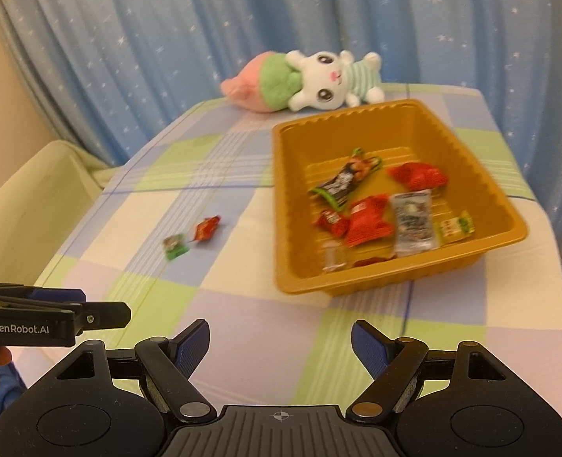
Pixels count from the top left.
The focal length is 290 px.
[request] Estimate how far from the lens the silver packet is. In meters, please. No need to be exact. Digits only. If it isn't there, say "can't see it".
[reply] 0.27
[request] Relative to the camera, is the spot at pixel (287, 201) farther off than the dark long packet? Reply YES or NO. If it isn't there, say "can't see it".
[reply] NO
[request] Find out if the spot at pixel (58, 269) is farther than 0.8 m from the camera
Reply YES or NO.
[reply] NO
